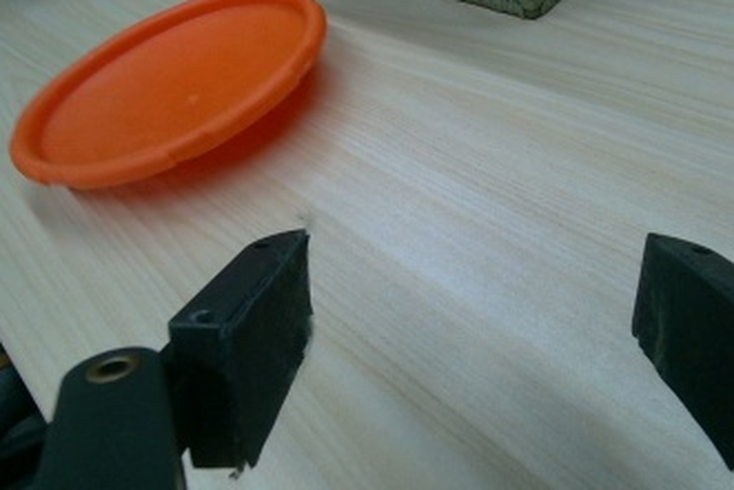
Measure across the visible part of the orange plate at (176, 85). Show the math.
True size ≈ 14.1 cm
Opposite edges: (15, 165), (323, 11)
Size in pixels = √((323 - 15)² + (165 - 11)²) = 344 px
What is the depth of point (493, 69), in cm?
21.7
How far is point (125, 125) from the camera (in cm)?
22.4
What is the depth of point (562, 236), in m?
0.157
